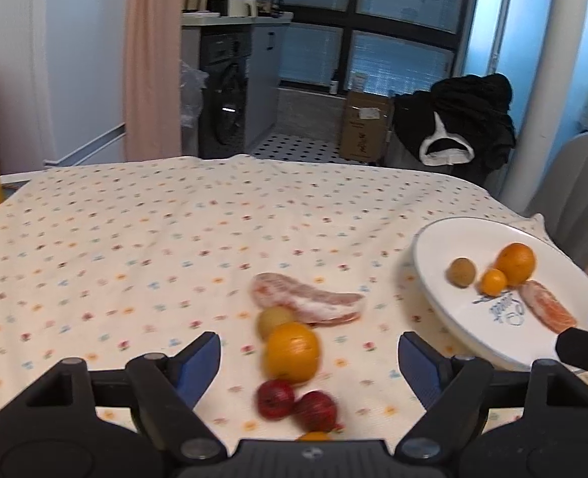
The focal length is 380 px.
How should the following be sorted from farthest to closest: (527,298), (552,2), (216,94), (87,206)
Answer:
(216,94) → (552,2) → (87,206) → (527,298)

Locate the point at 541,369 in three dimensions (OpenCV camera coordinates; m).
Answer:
(0.065, 0.034, 0.080)

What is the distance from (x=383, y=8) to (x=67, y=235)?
2.672m

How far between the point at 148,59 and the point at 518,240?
1133 millimetres

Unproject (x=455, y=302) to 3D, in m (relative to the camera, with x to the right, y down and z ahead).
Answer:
(0.140, 0.055, 0.303)

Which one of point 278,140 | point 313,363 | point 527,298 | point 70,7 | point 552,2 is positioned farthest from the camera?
point 278,140

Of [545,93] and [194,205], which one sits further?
[545,93]

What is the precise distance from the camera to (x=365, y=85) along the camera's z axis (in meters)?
2.583

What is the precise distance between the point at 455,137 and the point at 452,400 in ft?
3.930

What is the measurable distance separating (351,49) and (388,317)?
104.83 inches

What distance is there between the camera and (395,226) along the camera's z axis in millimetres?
397

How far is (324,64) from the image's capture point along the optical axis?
259.8cm

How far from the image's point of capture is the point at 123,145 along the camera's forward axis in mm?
1104

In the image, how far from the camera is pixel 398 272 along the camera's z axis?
0.341 meters

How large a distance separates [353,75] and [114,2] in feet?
6.702

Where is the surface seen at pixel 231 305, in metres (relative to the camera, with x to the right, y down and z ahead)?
(-0.048, 0.051, 0.283)

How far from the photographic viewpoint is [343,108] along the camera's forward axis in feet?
8.458

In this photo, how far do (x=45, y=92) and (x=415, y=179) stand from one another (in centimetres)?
84.4

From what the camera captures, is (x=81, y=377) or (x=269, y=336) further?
(x=269, y=336)

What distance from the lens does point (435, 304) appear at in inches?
10.01

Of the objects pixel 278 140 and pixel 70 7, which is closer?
pixel 70 7

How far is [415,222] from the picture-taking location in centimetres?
41.9

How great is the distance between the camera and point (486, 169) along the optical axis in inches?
43.84
